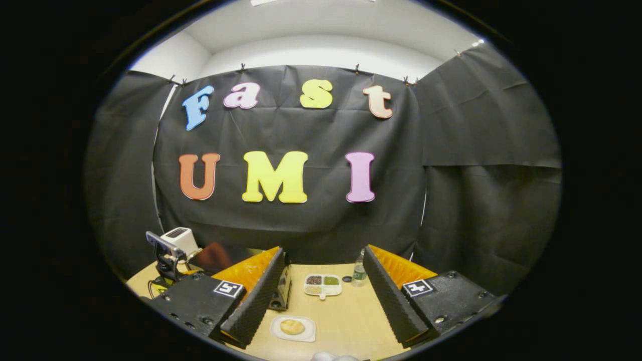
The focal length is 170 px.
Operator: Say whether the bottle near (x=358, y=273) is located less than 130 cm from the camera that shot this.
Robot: Yes
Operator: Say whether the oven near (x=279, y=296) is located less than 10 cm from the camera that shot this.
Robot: No
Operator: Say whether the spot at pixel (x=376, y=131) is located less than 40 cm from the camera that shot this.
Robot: No
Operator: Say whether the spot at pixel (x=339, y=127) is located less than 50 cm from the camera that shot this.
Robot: No
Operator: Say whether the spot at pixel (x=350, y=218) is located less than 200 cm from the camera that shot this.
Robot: Yes
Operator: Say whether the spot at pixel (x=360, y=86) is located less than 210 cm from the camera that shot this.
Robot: Yes
